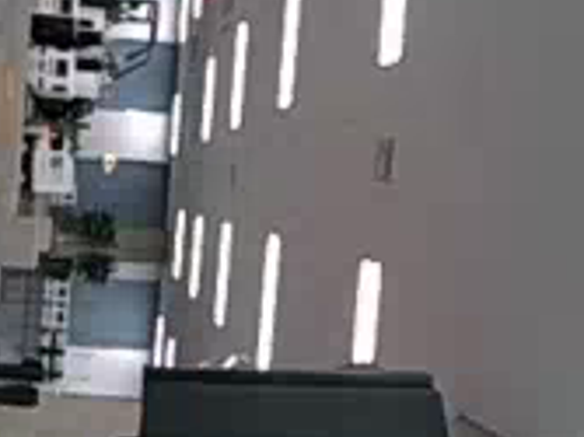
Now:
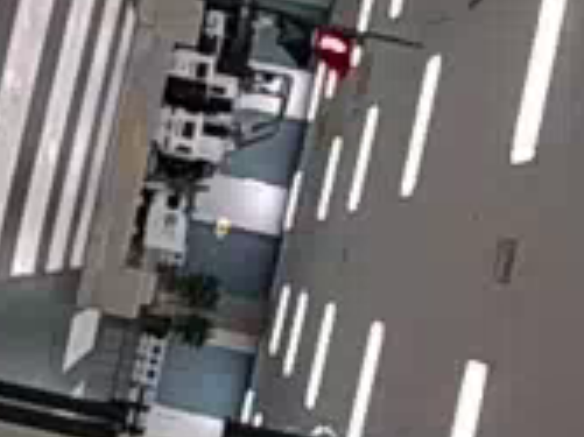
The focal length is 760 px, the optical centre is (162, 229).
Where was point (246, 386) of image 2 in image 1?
[155, 313]
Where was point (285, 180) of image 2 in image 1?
[164, 105]
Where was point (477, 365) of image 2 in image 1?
[370, 264]
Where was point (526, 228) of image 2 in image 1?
[400, 127]
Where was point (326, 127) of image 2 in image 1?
[199, 48]
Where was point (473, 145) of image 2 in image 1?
[342, 50]
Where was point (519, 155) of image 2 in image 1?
[386, 57]
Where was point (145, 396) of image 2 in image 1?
[57, 340]
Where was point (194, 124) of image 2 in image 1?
[66, 61]
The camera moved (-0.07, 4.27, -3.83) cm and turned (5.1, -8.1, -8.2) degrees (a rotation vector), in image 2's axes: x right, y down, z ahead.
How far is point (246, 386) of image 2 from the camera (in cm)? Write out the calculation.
Same point in image 1: (155, 313)
Lens distortion: small
With the camera's turn undone = (155, 313) rotated by (-5.1, 8.1, 8.2) degrees = (246, 389)
Disparity in y = 389 − 386 = 3 px, too small to triangulate
Estimated depth ≈ 895.5 cm
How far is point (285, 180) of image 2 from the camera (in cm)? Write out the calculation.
Same point in image 1: (164, 105)
Lens distortion: small
With the camera's turn undone = (164, 105) rotated by (-5.1, 8.1, 8.2) degrees = (284, 182)
Disparity in y = 182 − 180 = 2 px, too small to triangulate
Estimated depth ≈ 893.7 cm
